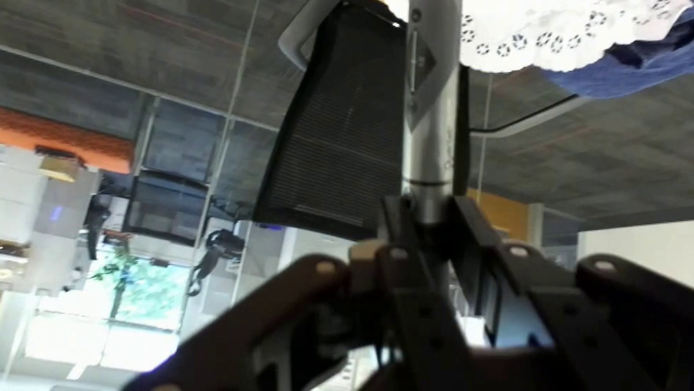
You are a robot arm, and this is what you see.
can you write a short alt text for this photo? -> an upside-down view of an office with a black mesh chair behind a dark gripper.
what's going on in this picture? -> a dark gripper and a silvery pole fill the foreground of a flipped indoor view, with a black mesh chair, grey carpet, glass panels and bright windows behind them.
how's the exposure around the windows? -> very bright and blown out
What's the depth to pixel [163, 304] (meters)? -> approximately 5.07 meters
how far away is pixel [88, 92] from the camera in this shot
In meters, please. -> approximately 3.51 meters
What depth does the camera see pixel [212, 253] at (meters)? -> approximately 4.82 meters
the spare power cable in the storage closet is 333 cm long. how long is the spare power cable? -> 333 cm
Find the distance between the point at [436, 67] and the camera. In meters, please. -> approximately 0.16 meters
